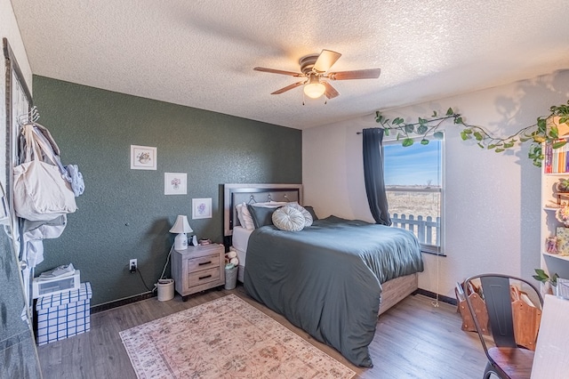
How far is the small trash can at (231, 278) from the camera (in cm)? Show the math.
Endpoints: (231, 263), (230, 289)
Actual span ≈ 34.7 cm
Span in pixels = √((231 - 230)² + (289 - 263)²) = 26 px
Focal length ≈ 250 px
Distance from the camera = focal length · actual span / span in pixels = 250 · 34.7 / 26 = 333.7 cm
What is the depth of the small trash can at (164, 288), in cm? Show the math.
Endpoints: (165, 278), (165, 301)
Actual span ≈ 27.0 cm
Span in pixels = 301 - 278 = 23 px
Distance from the camera = focal length · actual span / span in pixels = 250 · 27.0 / 23 = 293.5 cm
